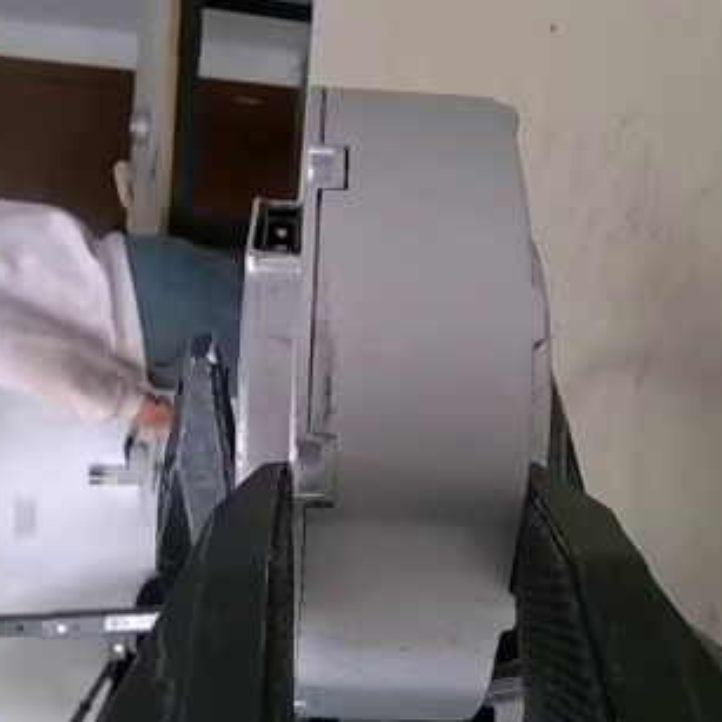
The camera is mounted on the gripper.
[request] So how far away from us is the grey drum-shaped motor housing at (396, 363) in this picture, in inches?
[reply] Estimated at 4 inches.
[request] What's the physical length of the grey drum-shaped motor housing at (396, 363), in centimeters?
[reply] Looks like 7 centimeters.
